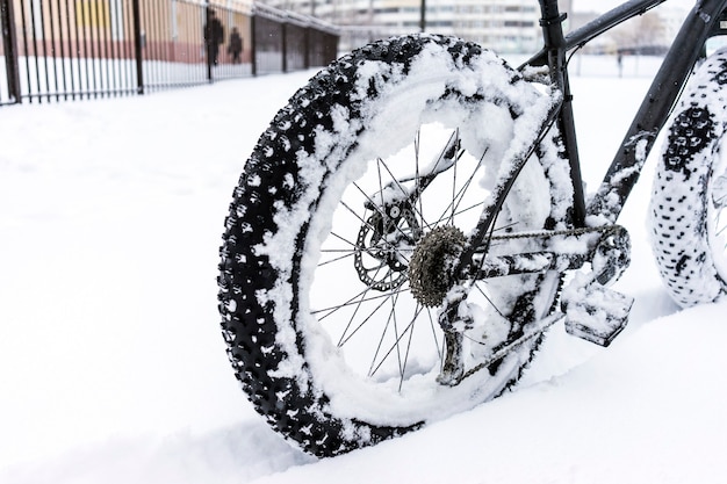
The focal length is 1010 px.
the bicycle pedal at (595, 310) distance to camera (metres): 1.462
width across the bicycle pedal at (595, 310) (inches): 3.9
